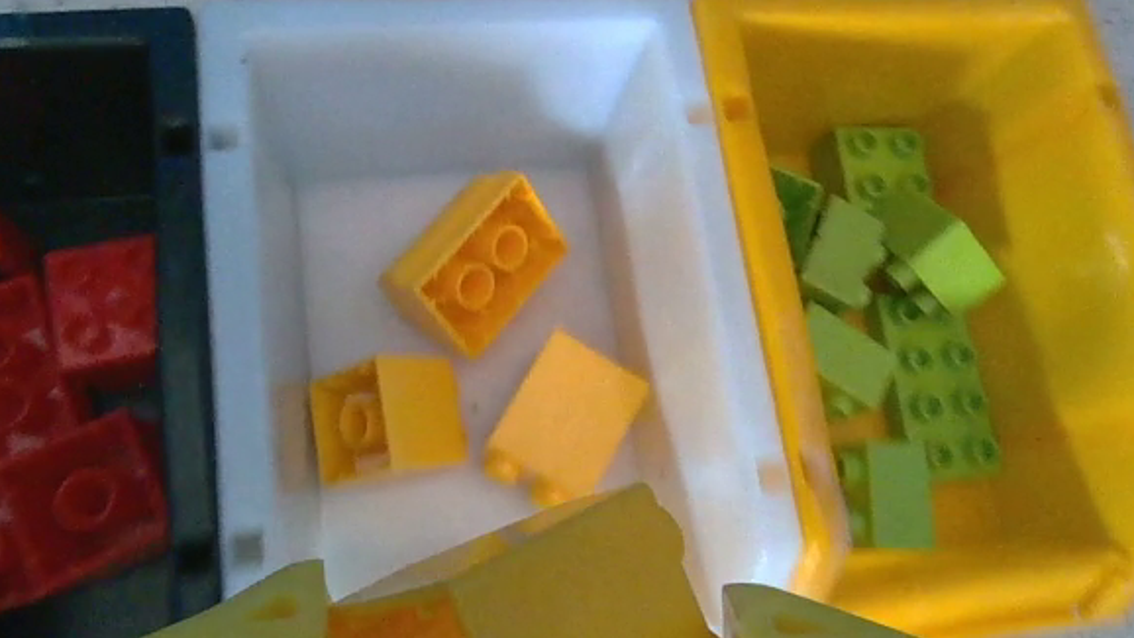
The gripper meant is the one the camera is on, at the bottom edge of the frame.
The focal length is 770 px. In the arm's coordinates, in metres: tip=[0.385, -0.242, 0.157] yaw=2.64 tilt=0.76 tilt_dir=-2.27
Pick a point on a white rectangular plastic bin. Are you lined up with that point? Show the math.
White rectangular plastic bin: at (436, 22)
Spot straight below the gripper: (541, 623)
Offset right in the image ≈ -0.015 m
Offset up in the image ≈ 0.132 m
Image right, in the arm's axes = (cos(yaw), sin(yaw)) = (cos(2.64), sin(2.64)) = (-0.877, 0.481)
Image up, in the arm's axes = (-sin(yaw), cos(yaw)) = (-0.481, -0.877)
Move = offset right × image right + offset up × image up = -0.015 × (-0.877, 0.481) + 0.132 × (-0.481, -0.877) = (-0.050, -0.123) m
New position = tip + move = (0.385, -0.242) + (-0.050, -0.123) = (0.335, -0.365) m
Length of the move = √((-0.050)² + (-0.123)²) = 0.133 m
Lined up (within 0.02 m)? 0.133 ≥ 0.02, so no
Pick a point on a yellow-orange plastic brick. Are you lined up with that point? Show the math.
Yellow-orange plastic brick: at (581, 627)
Spot straight below the gripper: (541, 623)
Offset right in the image ≈ 0.002 m
Offset up in the image ≈ 0.001 m
Image right, in the arm's axes = (cos(yaw), sin(yaw)) = (cos(2.64), sin(2.64)) = (-0.877, 0.481)
Image up, in the arm's axes = (-sin(yaw), cos(yaw)) = (-0.481, -0.877)
Move = offset right × image right + offset up × image up = 0.002 × (-0.877, 0.481) + 0.001 × (-0.481, -0.877) = (-0.002, 0.000) m
New position = tip + move = (0.385, -0.242) + (-0.002, 0.000) = (0.383, -0.242) m
Length of the move = √((-0.002)² + 0.000²) = 0.002 m
Lined up (within 0.02 m)? 0.002 < 0.02, so yes
